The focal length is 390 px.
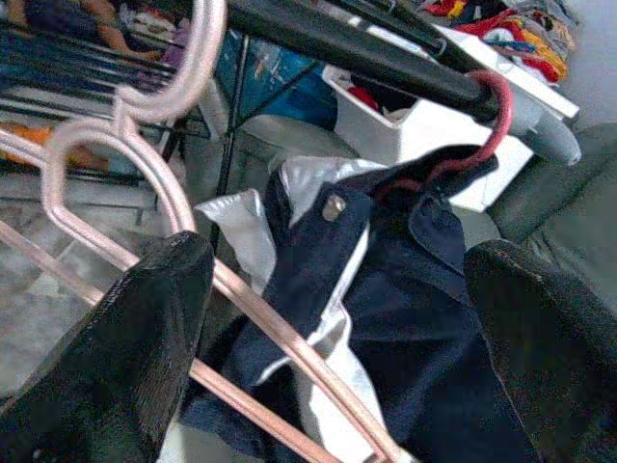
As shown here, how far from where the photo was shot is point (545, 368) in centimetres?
7.3

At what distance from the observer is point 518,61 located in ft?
2.741

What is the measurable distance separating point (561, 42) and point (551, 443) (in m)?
1.087

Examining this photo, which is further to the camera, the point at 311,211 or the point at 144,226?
the point at 144,226

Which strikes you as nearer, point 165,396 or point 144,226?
point 165,396

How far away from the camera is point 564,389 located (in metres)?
0.068

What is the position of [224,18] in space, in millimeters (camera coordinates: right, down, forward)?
(-33, -81, 151)

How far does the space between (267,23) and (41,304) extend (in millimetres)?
863

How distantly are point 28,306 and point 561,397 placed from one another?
94.6cm

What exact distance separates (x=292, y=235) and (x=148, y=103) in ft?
0.439

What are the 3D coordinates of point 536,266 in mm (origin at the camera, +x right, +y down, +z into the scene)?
(45, 8, 78)

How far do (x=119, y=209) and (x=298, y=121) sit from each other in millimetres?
554

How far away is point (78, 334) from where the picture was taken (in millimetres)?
62

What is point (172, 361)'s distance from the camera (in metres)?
0.077

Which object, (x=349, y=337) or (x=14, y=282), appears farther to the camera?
(x=14, y=282)

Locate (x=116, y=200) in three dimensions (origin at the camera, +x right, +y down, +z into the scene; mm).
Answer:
(-533, -74, 1077)

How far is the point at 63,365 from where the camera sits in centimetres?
5.7

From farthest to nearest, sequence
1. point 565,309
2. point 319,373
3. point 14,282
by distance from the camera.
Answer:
point 14,282 > point 319,373 > point 565,309

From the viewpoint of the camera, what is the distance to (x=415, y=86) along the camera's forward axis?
0.197 meters

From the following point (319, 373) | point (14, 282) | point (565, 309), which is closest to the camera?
point (565, 309)

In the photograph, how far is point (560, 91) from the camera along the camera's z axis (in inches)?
36.24

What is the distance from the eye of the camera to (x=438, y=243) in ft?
0.882

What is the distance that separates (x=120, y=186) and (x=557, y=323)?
1.213 meters
